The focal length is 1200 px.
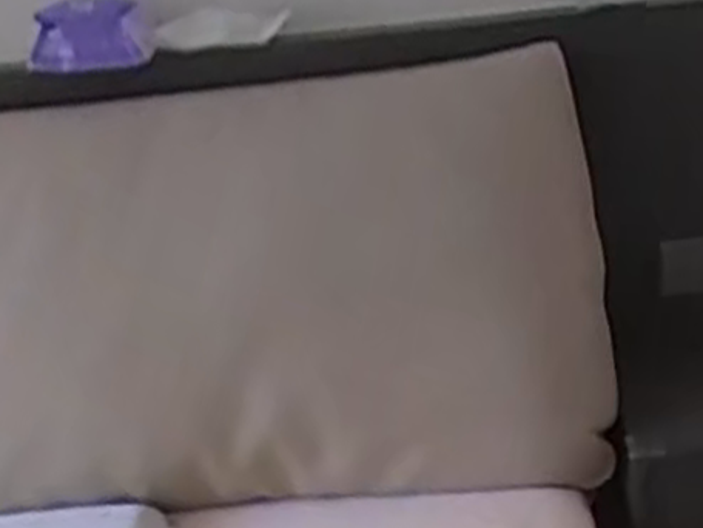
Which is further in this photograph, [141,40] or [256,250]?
[141,40]

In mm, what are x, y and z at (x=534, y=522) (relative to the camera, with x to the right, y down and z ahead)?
(237, 336, 1546)

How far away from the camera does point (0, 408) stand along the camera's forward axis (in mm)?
1592

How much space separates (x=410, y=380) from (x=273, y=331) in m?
0.182

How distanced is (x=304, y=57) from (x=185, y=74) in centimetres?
18.0

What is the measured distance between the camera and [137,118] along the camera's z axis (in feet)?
4.708

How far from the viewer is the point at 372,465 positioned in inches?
62.68

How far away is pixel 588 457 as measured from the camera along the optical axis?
1.564m

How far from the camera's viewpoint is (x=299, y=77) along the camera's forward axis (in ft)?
5.076

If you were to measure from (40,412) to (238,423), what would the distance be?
0.251 metres

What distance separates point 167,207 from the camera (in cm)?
146.3

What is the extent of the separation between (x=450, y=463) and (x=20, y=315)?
1.900 feet

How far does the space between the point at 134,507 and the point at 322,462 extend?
0.242m

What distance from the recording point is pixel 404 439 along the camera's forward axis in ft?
5.135

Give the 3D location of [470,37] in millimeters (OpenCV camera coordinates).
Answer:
(152, -287, 1518)

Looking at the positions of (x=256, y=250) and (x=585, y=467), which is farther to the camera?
(x=585, y=467)

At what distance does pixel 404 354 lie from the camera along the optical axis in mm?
1485

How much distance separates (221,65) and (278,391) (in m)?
0.427

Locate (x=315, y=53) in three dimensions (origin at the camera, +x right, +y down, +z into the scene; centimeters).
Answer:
(-4.5, -26.4, 151.3)

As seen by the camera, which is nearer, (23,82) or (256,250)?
(256,250)

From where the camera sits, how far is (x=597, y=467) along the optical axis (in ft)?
5.167
